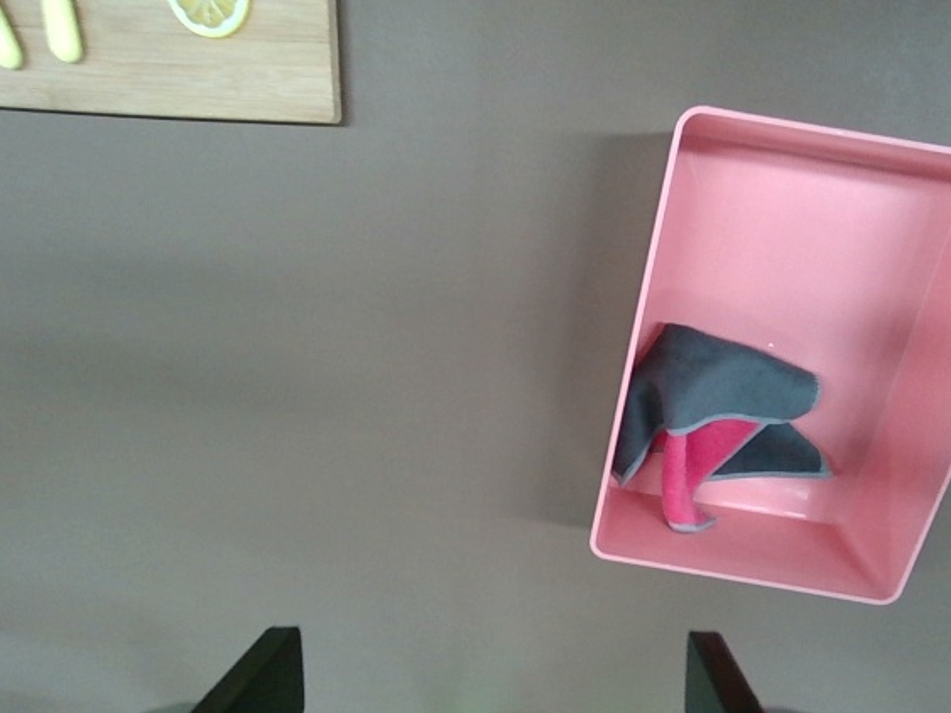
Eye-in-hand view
<question>Gripper needs to go left or right to reach the grey-and-magenta cloth @ (711,404)?</question>
<answer>right</answer>
<question>How far is the grey-and-magenta cloth @ (711,404) in front of your fingers, counting only the direction they point (centimeters)?</question>
<answer>36.6</answer>
<question>Which direction along the image's vertical axis must the gripper shift to point at the grey-and-magenta cloth @ (711,404)?</question>
<answer>up</answer>
